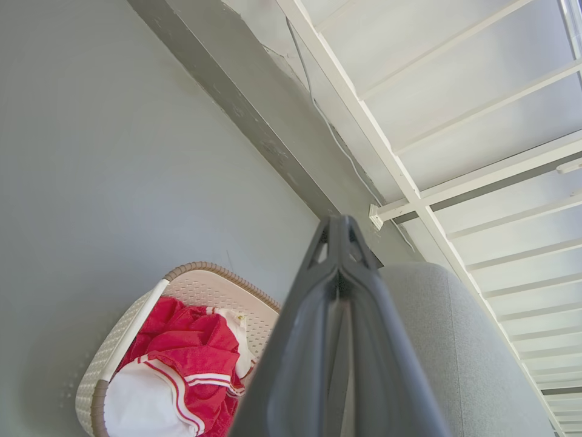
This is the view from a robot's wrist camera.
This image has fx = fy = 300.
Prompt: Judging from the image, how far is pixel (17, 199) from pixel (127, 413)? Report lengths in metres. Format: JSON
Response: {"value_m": 0.299}

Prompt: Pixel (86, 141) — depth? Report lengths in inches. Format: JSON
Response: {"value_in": 19.2}

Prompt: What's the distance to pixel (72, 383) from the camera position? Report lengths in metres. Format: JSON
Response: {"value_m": 0.378}

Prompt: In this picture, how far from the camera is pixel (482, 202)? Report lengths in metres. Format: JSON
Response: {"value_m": 1.037}

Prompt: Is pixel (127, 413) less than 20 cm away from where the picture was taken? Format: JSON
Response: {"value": false}

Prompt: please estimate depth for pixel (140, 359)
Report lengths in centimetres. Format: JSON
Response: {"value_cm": 39.3}

